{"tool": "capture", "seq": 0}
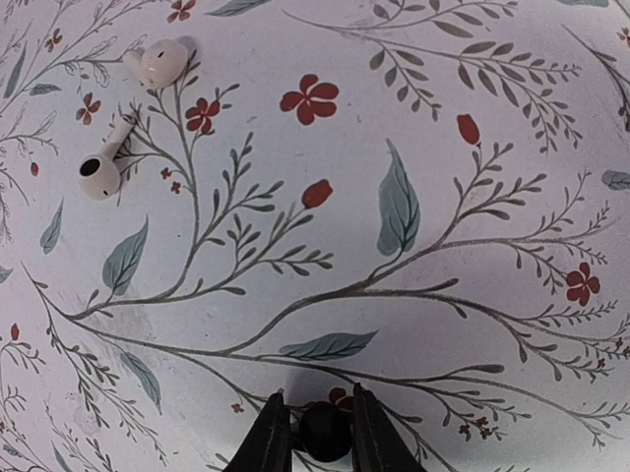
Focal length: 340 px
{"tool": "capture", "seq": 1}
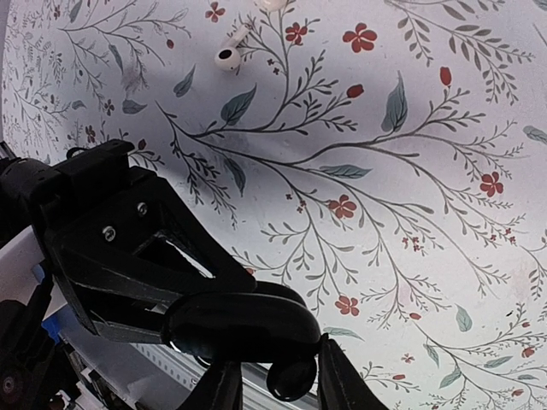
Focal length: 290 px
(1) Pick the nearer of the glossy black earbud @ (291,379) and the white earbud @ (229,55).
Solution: the glossy black earbud
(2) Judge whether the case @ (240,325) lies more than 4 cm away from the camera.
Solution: yep
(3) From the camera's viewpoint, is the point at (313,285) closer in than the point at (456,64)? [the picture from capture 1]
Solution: nope
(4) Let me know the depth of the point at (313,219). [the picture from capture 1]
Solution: Roughly 17.9 cm from the viewpoint.
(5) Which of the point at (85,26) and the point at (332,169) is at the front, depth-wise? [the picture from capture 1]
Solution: the point at (332,169)
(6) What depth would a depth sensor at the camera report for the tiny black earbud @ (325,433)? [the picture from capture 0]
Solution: I'd estimate 9.1 cm.
